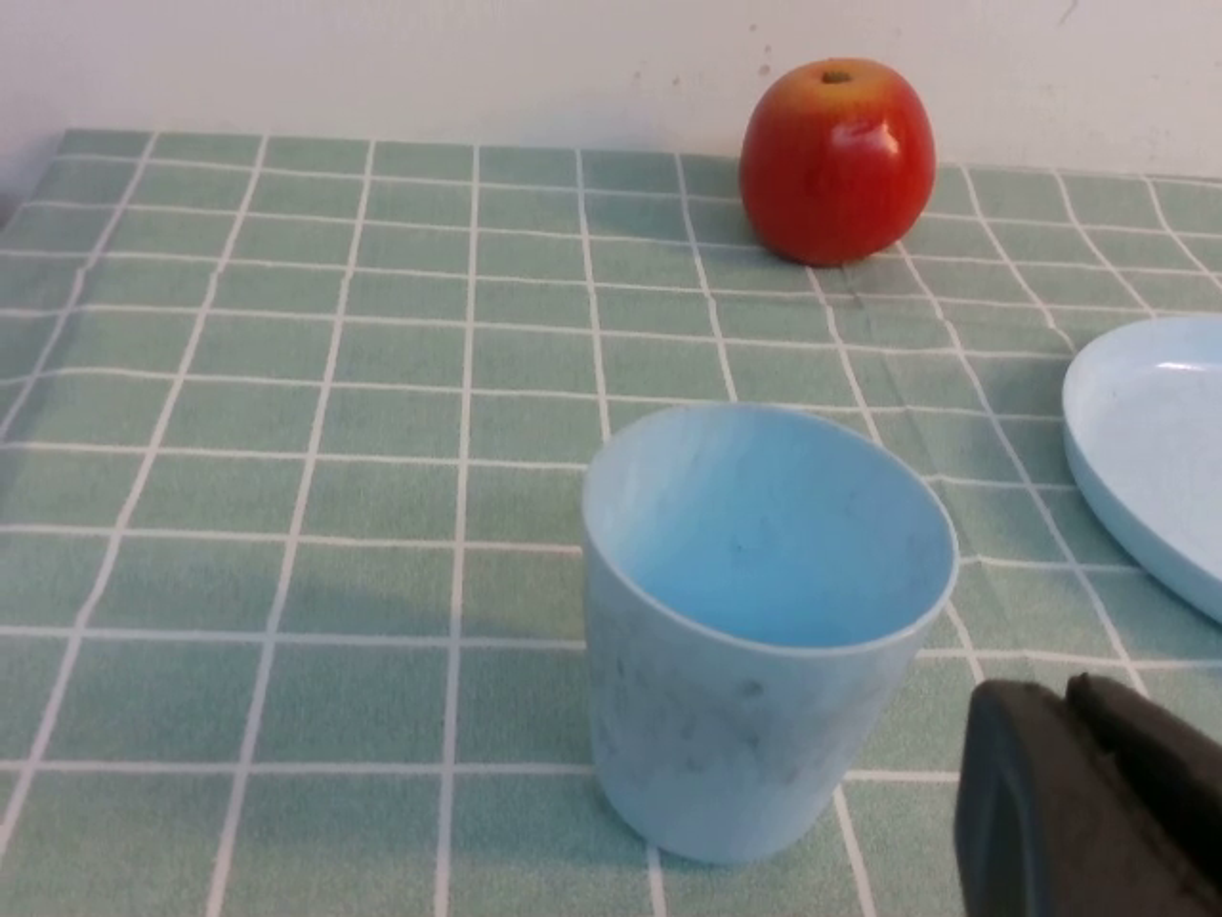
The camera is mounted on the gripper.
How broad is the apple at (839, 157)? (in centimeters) 7.9 centimeters
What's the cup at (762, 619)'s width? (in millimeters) 67 millimeters
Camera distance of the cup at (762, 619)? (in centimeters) 28.5 centimeters
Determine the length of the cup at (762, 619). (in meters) 0.101 meters
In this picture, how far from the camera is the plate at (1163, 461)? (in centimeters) 40.0 centimeters
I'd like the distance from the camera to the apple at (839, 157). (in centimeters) 45.6 centimeters
